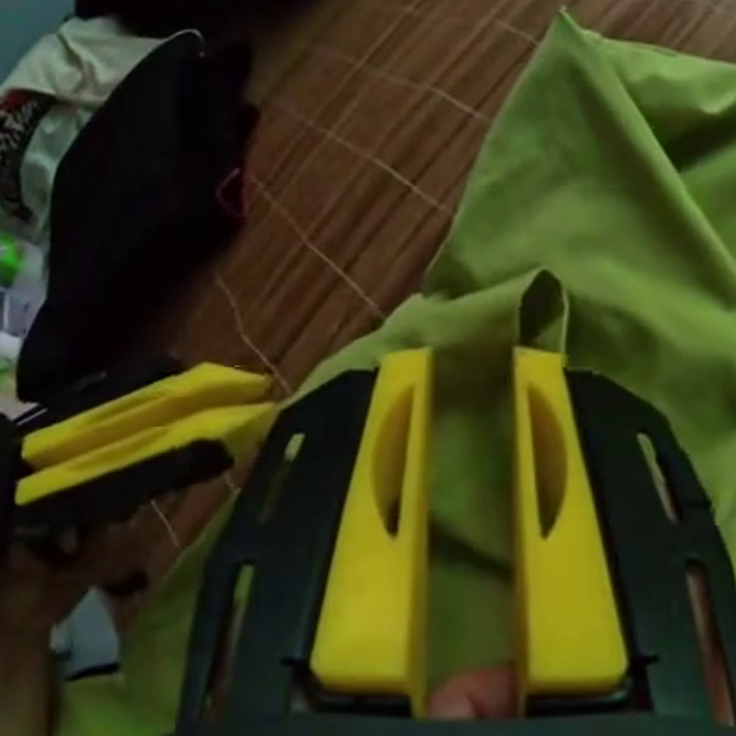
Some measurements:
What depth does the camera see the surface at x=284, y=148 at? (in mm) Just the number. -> 368
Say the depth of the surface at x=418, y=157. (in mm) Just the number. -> 273
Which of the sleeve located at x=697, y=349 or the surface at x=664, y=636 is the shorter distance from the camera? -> surface at x=664, y=636
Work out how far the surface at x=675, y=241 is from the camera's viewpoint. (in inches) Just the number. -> 6.3
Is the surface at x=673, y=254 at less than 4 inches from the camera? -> nope
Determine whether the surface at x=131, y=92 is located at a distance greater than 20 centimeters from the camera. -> yep
